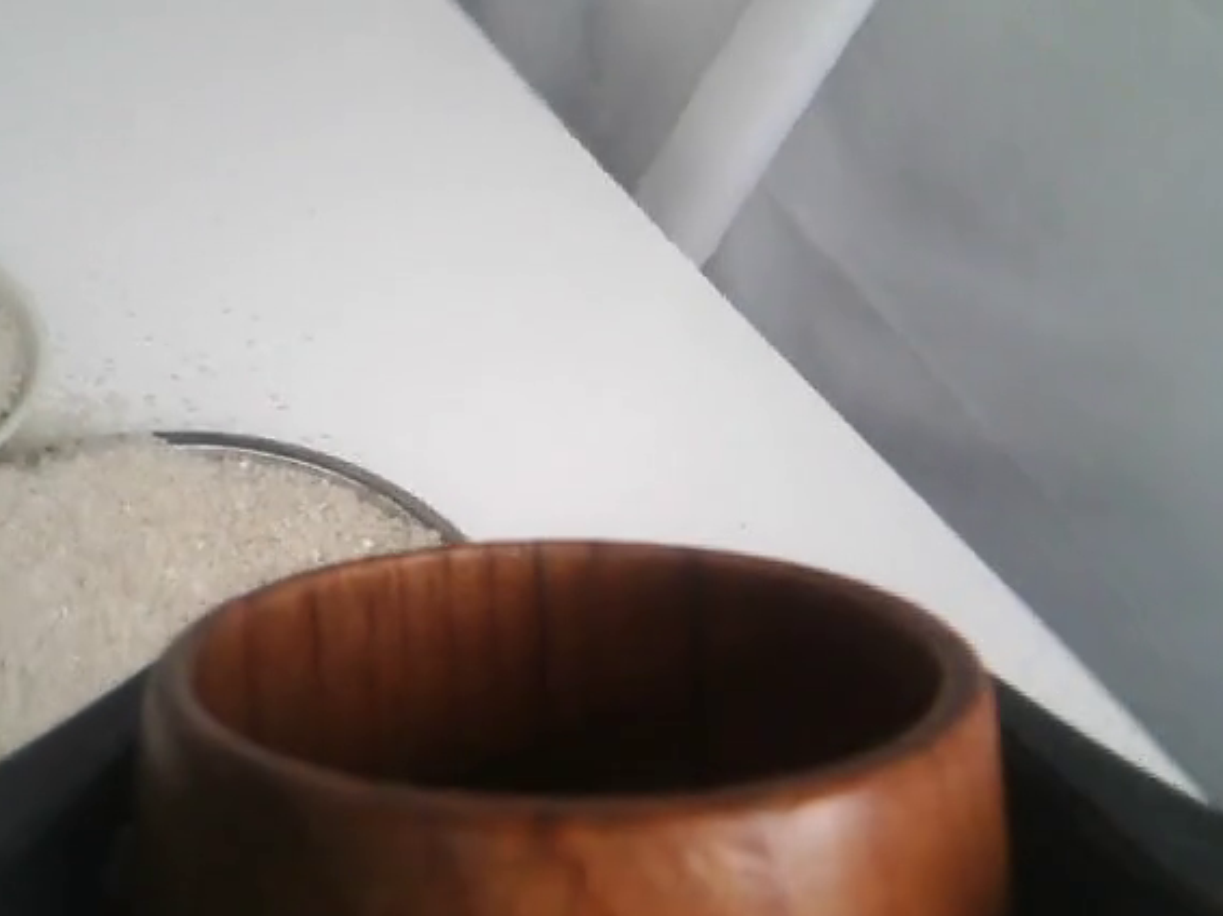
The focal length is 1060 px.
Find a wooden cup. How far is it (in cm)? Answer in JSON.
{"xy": [573, 867], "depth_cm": 6.4}
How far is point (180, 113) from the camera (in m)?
0.550
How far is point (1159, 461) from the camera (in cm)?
56.7
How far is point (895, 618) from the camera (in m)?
0.109
